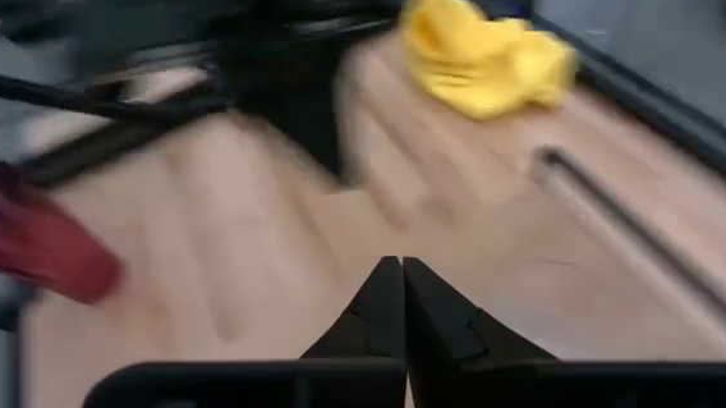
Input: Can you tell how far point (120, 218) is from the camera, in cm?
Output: 53.0
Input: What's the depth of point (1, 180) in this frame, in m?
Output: 0.385
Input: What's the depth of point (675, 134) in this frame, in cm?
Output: 45.5
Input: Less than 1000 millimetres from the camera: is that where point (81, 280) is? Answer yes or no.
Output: yes
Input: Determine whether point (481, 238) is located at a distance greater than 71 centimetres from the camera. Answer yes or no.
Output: no
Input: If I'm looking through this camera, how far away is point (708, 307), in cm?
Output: 35.5
